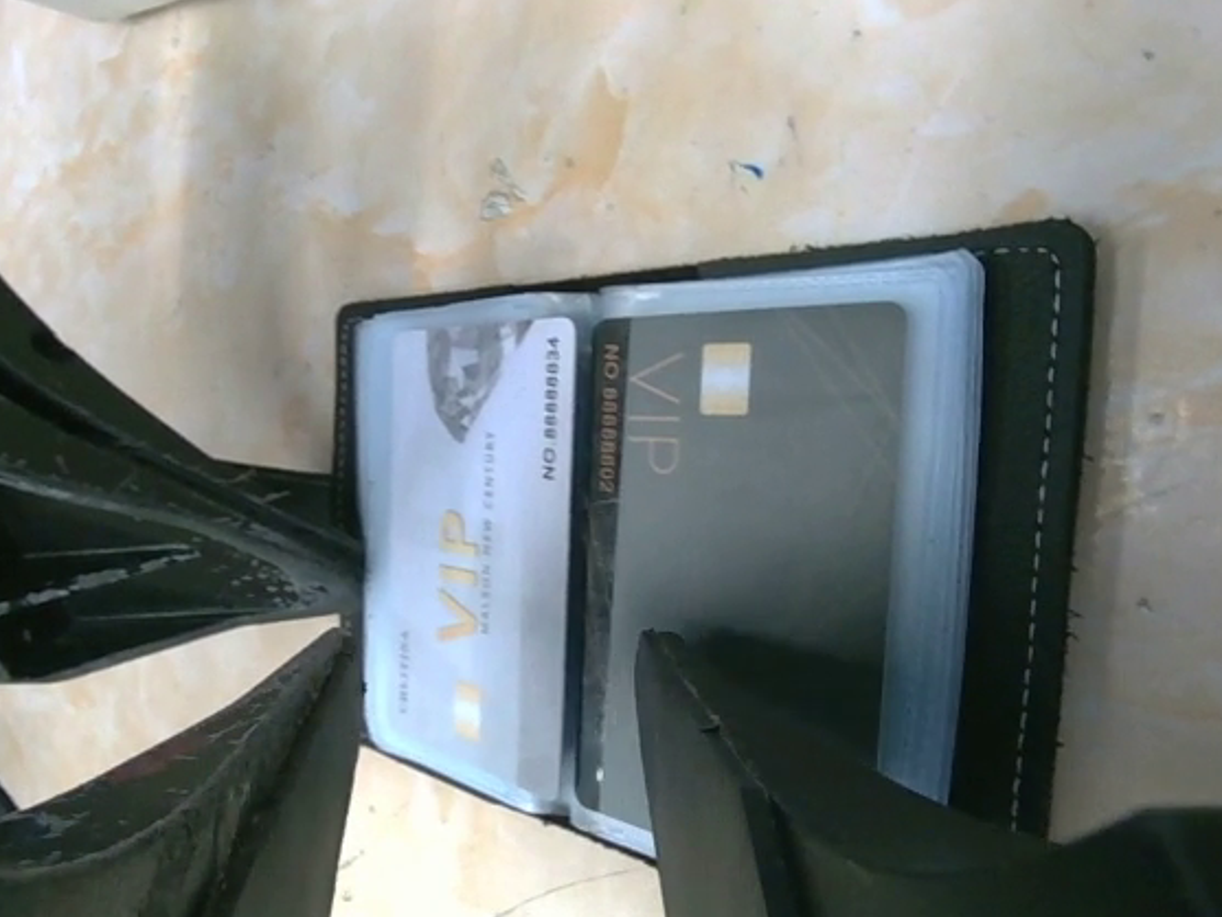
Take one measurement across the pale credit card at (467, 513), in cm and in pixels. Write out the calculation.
Real size ≈ 9.1 cm
Opposite edges: (467, 325), (467, 784)
Apparent size = 784 - 325 = 459 px
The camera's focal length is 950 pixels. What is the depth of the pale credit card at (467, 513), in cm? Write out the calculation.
Distance = focal length · real size / apparent size = 950 · 9.1 / 459 = 18.8 cm
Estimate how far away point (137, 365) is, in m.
0.310
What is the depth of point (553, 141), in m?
0.181
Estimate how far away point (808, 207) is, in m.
0.146
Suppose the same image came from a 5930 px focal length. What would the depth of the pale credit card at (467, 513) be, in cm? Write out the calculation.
Distance = focal length · real size / apparent size = 5930 · 9.1 / 459 = 117.6 cm
